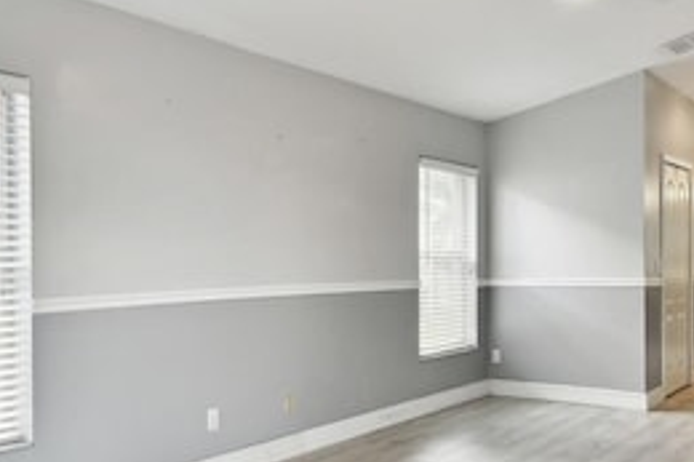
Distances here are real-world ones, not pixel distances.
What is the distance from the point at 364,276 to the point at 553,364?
7.01 ft

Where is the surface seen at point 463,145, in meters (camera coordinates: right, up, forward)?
(1.03, 0.74, 6.74)

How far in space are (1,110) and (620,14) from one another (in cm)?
367

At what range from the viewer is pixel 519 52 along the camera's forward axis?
5.38 m

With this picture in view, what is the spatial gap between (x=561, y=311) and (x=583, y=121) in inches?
64.3

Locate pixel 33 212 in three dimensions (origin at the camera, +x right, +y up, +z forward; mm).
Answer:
(-1401, 82, 3609)

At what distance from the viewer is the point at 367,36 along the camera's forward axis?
15.6 ft

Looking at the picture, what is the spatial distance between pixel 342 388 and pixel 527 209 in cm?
252

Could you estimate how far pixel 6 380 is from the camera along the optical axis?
11.6 ft

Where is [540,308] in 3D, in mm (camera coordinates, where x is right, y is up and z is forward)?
(1721, -683, 6734)

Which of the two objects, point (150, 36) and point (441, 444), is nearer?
point (150, 36)

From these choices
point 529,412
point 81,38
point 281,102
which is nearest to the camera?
point 81,38

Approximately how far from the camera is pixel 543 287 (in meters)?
6.71

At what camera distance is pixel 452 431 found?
5591 mm

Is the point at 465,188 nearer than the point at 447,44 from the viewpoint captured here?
No

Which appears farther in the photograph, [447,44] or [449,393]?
[449,393]

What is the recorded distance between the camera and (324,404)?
17.2ft

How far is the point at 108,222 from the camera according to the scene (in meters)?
3.92

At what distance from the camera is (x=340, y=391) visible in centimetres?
537

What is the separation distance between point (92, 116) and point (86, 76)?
19 centimetres

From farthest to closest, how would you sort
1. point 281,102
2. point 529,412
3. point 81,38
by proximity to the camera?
point 529,412
point 281,102
point 81,38

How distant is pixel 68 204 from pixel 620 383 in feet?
15.1

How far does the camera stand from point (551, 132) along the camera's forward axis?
668 centimetres
